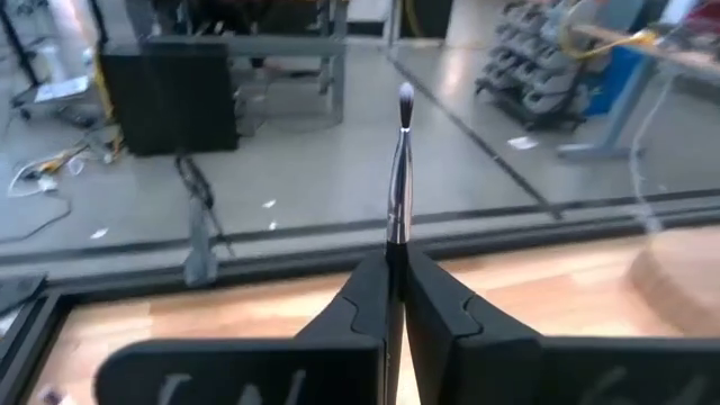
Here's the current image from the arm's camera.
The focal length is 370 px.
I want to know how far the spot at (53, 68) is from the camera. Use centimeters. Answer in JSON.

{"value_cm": 243}

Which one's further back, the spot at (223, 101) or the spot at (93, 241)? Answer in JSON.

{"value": "spot at (223, 101)"}

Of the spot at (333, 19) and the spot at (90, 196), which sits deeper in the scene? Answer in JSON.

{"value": "spot at (333, 19)"}

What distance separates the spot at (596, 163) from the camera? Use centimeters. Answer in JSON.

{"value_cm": 247}

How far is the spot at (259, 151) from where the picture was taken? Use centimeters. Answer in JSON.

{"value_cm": 225}

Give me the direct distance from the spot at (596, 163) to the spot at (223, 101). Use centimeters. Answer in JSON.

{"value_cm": 246}

